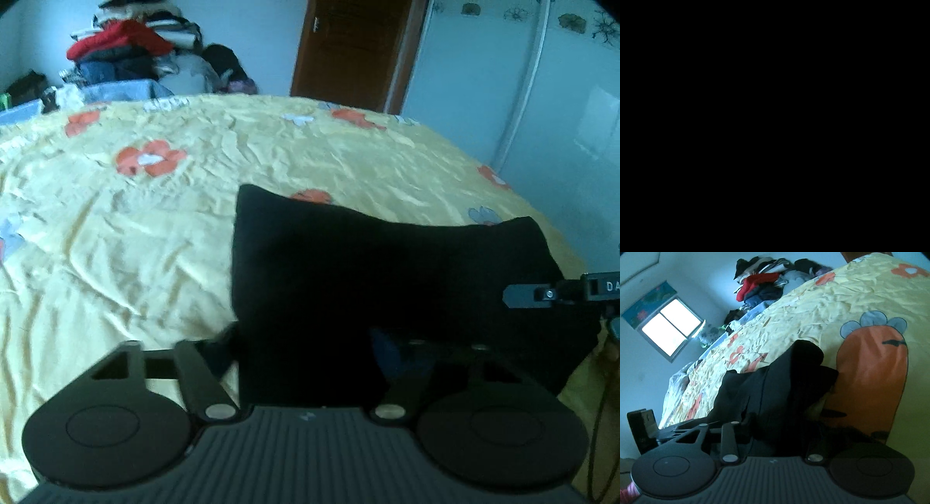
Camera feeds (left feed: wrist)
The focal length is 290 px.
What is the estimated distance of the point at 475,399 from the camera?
57mm

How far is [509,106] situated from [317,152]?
823mm

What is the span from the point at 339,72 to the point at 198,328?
2595mm

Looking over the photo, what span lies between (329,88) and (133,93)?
1933 mm

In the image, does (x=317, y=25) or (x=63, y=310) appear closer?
(x=63, y=310)

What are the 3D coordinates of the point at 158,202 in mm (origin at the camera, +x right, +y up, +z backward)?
(-137, 53, -237)

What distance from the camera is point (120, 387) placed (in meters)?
0.059

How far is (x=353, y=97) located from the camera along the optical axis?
229.4 cm

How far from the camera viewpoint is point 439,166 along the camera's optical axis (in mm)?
431

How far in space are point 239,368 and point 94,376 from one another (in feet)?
0.259

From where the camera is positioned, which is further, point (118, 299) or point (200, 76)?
point (200, 76)

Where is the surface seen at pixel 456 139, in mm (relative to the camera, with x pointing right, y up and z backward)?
(606, 485, -978)

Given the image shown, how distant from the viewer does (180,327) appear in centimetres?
15.3

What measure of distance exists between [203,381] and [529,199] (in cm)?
95.0

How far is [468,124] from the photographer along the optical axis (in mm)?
900

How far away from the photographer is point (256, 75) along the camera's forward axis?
2010mm

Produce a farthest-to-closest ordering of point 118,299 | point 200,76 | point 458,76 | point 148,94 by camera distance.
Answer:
point 200,76 > point 458,76 > point 148,94 > point 118,299

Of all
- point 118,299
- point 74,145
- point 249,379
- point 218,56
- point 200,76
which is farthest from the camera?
point 218,56

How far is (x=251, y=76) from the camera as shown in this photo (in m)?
2.012

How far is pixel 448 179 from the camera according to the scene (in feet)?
1.295

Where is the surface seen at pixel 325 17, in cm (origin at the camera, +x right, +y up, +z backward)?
(14.7, 199.2, -173.9)

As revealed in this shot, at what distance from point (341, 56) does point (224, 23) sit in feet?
3.400

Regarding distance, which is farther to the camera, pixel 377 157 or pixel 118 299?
pixel 377 157
